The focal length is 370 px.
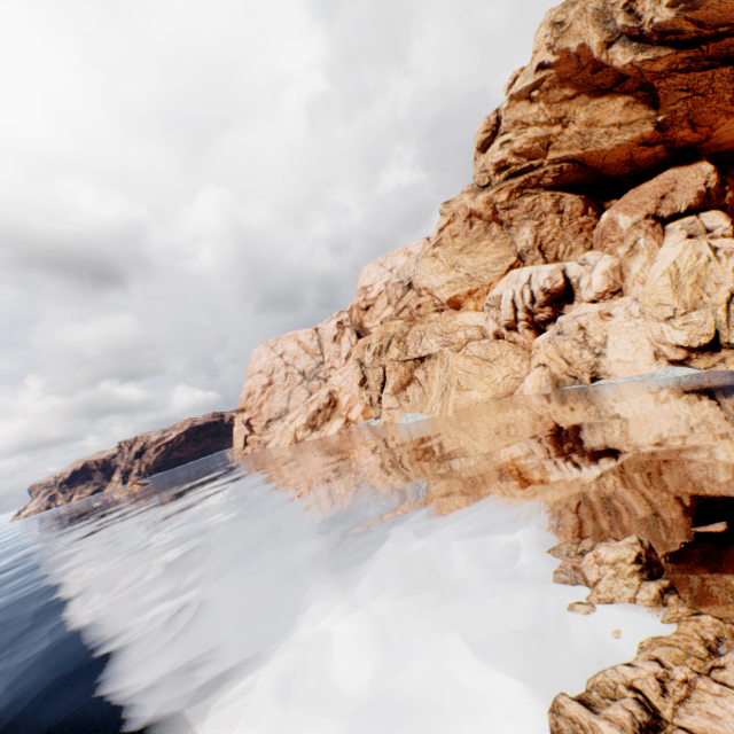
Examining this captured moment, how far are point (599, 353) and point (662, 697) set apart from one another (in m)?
31.9

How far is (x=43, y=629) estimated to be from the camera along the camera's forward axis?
731 inches

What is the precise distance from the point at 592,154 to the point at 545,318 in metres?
16.9

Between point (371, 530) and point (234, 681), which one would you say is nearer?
point (234, 681)

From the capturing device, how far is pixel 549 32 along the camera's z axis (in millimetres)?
31719

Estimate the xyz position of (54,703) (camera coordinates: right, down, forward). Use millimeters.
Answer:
(-9973, 10741, 11711)

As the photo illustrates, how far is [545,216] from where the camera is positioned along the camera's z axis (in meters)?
42.7

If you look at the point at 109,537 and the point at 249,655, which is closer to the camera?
the point at 249,655

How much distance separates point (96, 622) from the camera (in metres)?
17.0

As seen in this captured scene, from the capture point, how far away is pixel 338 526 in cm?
1877

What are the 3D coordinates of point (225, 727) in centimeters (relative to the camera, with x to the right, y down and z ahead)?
(-327, 832, 846)

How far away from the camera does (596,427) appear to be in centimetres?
2077

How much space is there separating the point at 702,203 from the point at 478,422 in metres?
27.1

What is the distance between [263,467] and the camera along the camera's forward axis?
51.8 metres

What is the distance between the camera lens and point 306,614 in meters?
11.9

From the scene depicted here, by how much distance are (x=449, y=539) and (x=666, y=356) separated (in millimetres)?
23868

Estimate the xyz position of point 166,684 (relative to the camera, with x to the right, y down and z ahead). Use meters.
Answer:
(-5.89, 9.33, 10.80)

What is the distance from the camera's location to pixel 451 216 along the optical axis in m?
52.7

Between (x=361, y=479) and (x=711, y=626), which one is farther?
(x=361, y=479)

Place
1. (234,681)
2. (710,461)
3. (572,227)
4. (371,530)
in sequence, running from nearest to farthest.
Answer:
(234,681) < (710,461) < (371,530) < (572,227)

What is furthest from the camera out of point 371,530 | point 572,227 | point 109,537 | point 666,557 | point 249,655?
point 572,227

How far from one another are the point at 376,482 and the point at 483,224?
4023cm

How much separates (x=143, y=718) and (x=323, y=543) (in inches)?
340
